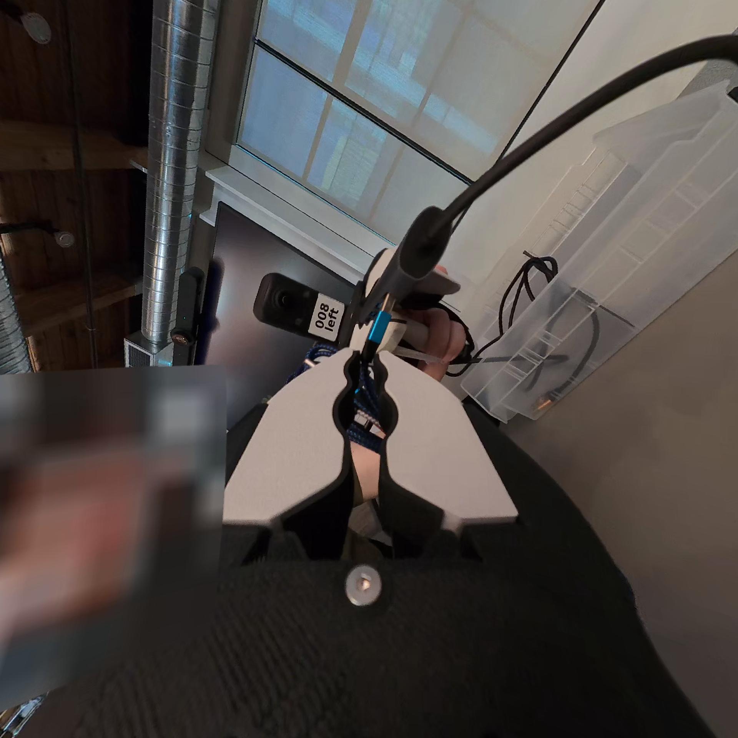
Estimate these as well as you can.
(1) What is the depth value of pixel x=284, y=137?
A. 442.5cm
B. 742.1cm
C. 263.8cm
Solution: C
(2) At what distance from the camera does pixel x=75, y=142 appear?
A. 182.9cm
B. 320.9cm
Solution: A
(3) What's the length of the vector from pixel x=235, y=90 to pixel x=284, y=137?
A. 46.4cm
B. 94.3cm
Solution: A
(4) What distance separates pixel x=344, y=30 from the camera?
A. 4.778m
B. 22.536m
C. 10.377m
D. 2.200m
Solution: D
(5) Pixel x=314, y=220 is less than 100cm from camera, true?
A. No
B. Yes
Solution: A
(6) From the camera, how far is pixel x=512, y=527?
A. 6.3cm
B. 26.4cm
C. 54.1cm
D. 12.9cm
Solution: A
